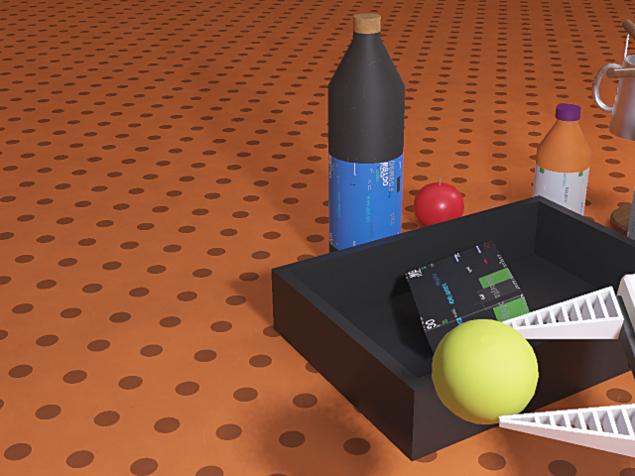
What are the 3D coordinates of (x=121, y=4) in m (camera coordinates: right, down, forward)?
(-0.585, -0.697, 2.668)

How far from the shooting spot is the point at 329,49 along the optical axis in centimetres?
213.5

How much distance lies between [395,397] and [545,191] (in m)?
0.450

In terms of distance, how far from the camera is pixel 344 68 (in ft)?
3.239

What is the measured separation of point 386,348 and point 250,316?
166 millimetres

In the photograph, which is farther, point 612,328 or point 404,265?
point 404,265

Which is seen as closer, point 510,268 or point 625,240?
point 625,240

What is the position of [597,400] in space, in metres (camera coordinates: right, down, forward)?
(0.269, 0.156, 0.860)

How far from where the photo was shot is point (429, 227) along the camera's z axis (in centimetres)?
104.1

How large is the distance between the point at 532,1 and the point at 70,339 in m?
2.046

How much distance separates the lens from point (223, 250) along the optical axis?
3.818 ft

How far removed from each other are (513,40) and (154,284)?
1.408 meters

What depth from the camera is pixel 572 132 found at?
109.4cm

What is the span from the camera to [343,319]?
2.807 feet

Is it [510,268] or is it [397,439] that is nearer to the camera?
[397,439]

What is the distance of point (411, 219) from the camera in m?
1.243

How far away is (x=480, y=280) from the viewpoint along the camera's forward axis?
92.9cm

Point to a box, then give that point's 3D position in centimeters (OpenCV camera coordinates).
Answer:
(464,292), at (15.2, 5.6, 92.1)
